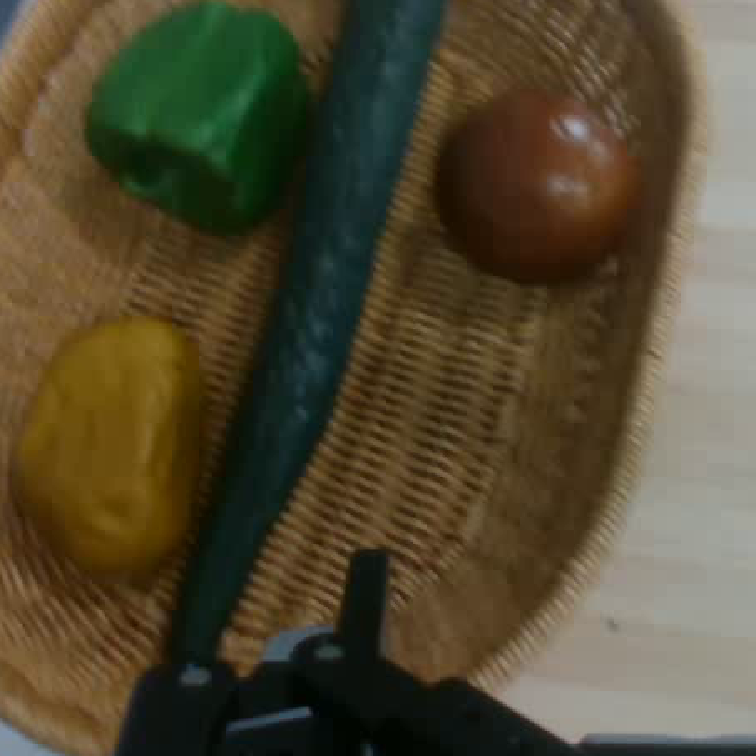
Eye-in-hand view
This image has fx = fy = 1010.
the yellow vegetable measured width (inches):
2.6
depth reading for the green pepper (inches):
15.3
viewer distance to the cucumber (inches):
14.9
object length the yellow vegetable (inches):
3.7
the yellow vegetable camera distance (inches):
14.2
